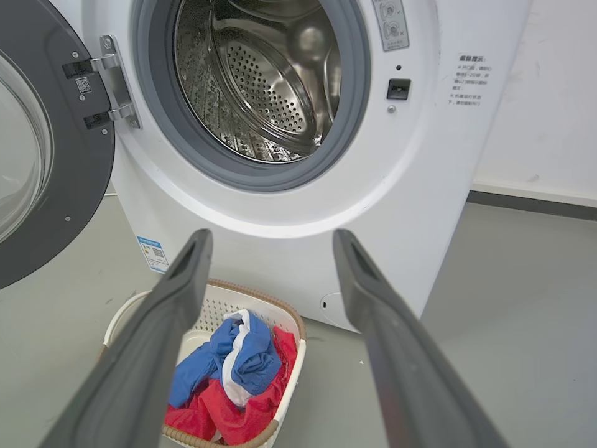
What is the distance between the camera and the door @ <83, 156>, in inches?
17.0 in

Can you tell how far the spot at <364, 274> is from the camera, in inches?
3.6 in

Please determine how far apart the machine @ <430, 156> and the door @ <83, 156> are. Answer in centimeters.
48.0 cm

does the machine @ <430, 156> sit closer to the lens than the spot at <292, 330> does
yes

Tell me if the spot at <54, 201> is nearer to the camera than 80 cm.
yes

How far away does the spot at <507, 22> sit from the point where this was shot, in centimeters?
27.4 cm

